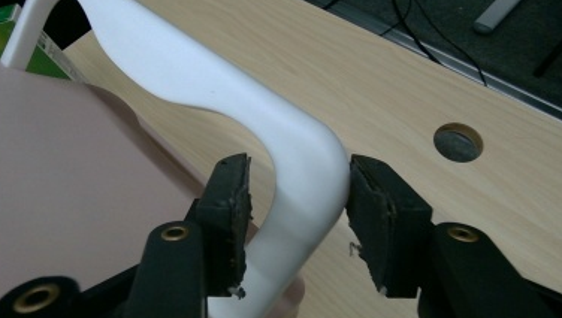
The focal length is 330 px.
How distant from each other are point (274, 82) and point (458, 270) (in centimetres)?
38.8

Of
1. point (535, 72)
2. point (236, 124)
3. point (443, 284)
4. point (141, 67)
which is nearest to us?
point (443, 284)

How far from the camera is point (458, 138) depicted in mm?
372

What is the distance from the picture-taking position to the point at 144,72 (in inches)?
4.38

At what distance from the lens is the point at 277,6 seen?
49.5 cm

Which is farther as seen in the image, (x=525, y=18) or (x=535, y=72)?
(x=525, y=18)

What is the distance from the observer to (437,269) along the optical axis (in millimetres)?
66

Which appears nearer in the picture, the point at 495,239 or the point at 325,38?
the point at 495,239

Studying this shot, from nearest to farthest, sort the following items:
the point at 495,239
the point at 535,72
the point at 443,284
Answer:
the point at 443,284 → the point at 495,239 → the point at 535,72

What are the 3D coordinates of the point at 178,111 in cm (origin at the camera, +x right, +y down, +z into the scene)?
(-13.5, -6.3, 42.3)

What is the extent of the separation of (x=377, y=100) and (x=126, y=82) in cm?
34.7

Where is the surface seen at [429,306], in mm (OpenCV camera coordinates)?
(32, 32, 71)

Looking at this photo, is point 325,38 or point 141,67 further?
point 325,38

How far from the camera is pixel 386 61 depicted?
421 millimetres

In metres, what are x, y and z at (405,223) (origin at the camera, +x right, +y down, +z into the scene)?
(0.027, 0.014, 0.072)

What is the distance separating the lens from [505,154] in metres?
0.345

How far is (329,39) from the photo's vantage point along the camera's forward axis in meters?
0.449

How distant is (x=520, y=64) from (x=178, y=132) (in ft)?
4.105

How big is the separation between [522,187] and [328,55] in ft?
0.871

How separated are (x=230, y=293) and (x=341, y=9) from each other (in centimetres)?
148.3

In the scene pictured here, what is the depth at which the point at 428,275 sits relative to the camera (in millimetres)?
73

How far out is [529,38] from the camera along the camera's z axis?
3.921 ft

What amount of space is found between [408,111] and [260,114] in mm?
333
